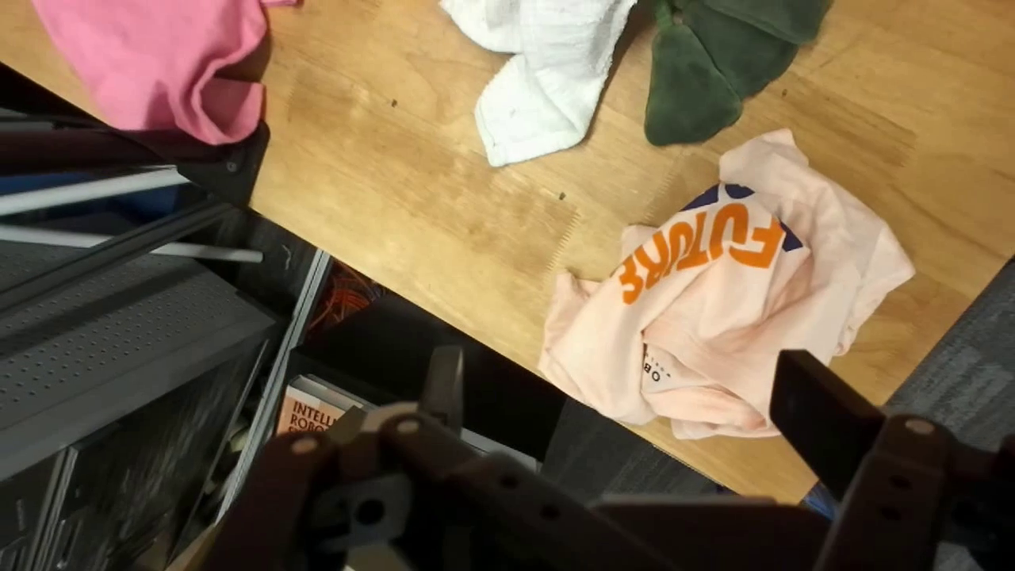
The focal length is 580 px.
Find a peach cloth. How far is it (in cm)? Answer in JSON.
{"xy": [763, 274], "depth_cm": 35.8}
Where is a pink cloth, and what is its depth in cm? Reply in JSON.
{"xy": [146, 48], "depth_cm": 44.4}
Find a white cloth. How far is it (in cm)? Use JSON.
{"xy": [561, 32], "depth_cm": 37.0}
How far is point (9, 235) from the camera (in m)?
1.154
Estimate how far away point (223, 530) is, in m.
0.087
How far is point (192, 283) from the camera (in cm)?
139.6
